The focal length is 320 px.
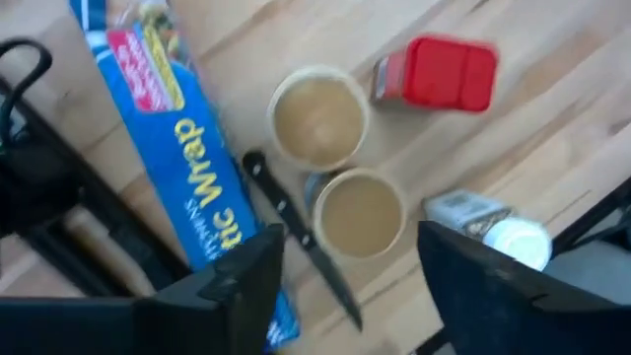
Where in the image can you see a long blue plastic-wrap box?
[177,148]

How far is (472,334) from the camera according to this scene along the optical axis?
0.244 ft

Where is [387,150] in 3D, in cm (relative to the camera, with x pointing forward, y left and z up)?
(30.6, -6.7, 2.9)

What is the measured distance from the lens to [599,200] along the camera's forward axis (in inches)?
13.72

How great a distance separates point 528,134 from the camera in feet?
1.06

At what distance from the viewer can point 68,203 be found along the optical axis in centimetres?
24.3

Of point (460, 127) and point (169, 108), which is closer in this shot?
point (169, 108)

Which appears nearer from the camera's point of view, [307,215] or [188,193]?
[188,193]

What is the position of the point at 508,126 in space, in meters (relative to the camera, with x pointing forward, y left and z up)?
(0.318, -0.191, 0.054)

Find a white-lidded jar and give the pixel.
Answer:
[498, 235]

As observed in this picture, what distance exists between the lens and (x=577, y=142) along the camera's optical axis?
331 millimetres

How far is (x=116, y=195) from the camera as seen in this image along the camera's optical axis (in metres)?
0.28

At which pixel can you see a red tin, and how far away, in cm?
(439,73), 21.6 cm

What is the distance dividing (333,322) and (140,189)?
0.23 metres

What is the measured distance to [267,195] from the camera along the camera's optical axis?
29.0 centimetres

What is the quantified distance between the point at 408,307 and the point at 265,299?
299 millimetres

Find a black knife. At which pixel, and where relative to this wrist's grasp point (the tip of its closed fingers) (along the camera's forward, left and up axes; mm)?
(299, 234), offset (193, 27, -32)

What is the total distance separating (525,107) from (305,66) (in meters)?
0.22

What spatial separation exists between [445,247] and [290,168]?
0.728 feet

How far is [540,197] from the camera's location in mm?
338
